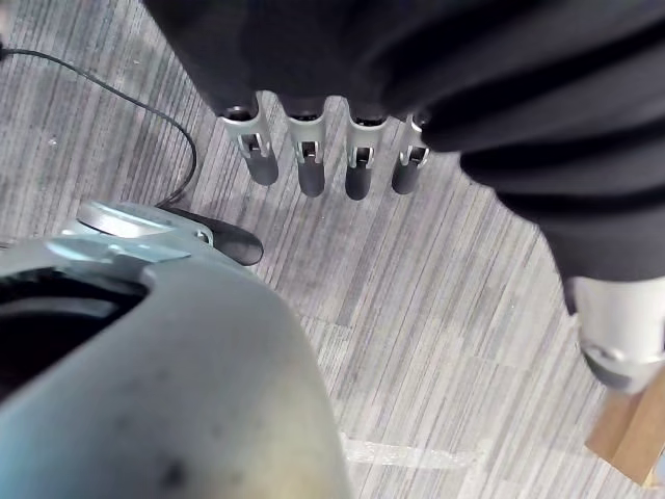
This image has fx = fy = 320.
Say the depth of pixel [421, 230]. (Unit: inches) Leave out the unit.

28.4

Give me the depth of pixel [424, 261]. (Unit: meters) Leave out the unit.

0.743

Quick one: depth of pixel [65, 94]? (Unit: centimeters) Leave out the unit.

47.8

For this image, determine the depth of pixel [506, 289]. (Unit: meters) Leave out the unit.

0.840

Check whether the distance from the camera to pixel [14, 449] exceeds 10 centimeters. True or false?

false

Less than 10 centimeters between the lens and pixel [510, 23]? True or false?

true

